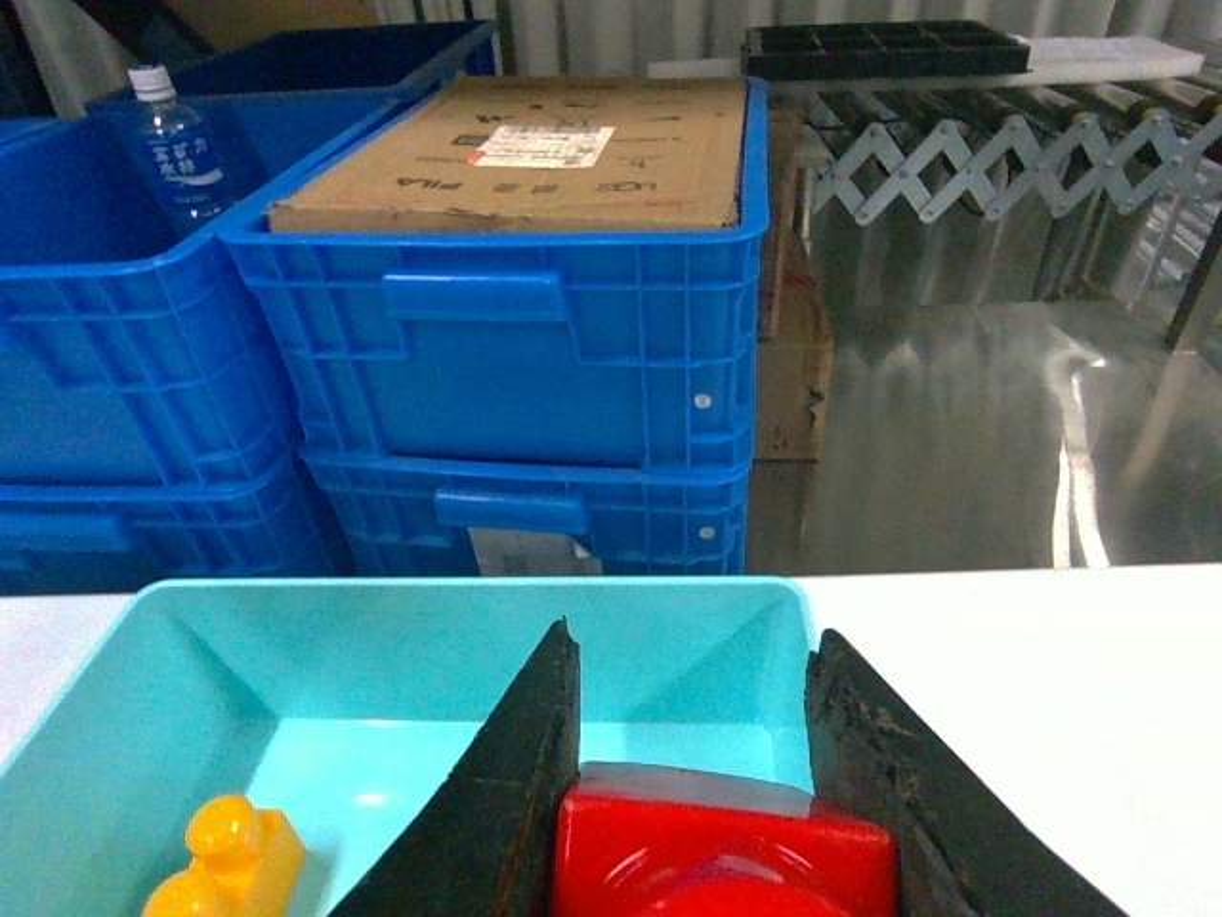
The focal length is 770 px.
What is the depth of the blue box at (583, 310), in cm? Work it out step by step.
True span ≈ 30.3 cm
Edge pixels: (293, 377), (758, 271)
Apparent span = sqrt((758 - 293)^2 + (377 - 271)^2) = 477 px
Distance from the camera = focal length * true span / apparent span = 770 * 30.3 / 477 = 48.9 cm
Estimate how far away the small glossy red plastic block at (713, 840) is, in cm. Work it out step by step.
True span ≈ 3.3 cm
Edge pixels: (558, 840), (892, 840)
Apparent span = 892 - 558 = 334 px
Distance from the camera = focal length * true span / apparent span = 770 * 3.3 / 334 = 7.6 cm
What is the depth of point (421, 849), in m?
0.064
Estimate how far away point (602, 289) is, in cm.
42.8
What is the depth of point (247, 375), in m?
0.493
